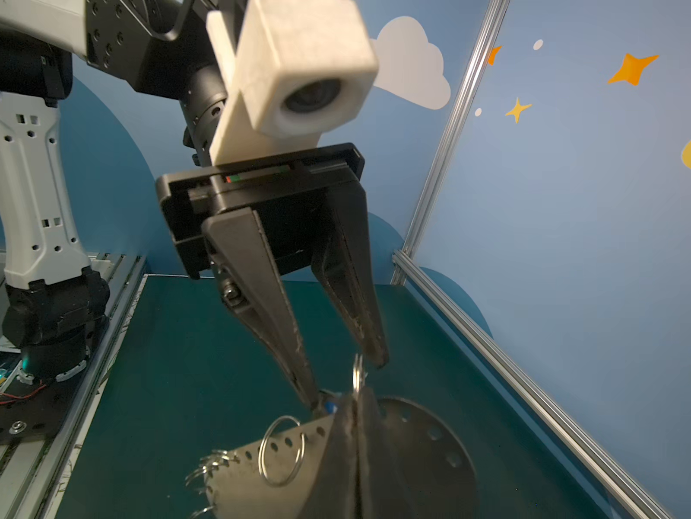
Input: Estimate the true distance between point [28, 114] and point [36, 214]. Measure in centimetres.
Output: Approximately 9.8 cm.
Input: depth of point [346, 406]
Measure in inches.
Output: About 3.4 in from the camera.
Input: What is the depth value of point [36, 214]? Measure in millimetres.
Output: I'd say 323 mm.
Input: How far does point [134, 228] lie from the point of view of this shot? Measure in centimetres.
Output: It's roughly 69.1 cm from the lens.
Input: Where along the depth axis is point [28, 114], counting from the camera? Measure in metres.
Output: Roughly 0.298 m from the viewpoint.
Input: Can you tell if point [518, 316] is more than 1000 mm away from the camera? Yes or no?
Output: no
